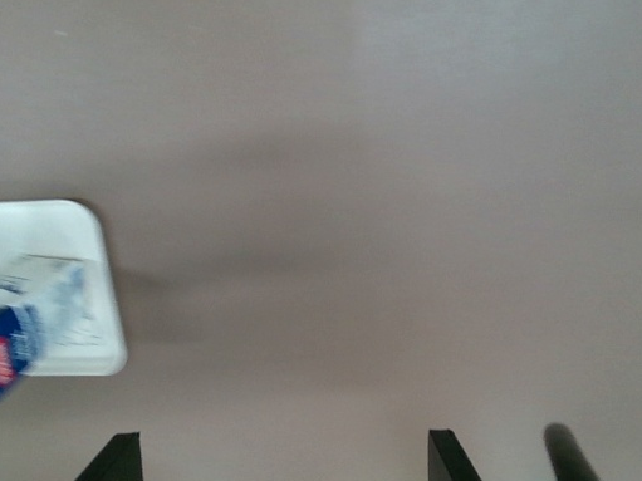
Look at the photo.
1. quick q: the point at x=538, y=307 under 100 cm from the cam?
yes
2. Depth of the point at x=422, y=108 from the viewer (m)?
Along the camera's viewing axis, the point at x=422, y=108 is 0.48 m out.
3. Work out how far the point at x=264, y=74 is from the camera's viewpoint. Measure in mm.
The point at x=264, y=74 sits 479 mm from the camera.
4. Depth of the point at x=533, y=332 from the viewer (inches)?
Measured from the camera, the point at x=533, y=332 is 21 in away.
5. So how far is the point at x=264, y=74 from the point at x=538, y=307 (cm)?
The direct distance between the point at x=264, y=74 and the point at x=538, y=307 works out to 38 cm.
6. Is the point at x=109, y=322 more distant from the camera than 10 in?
yes
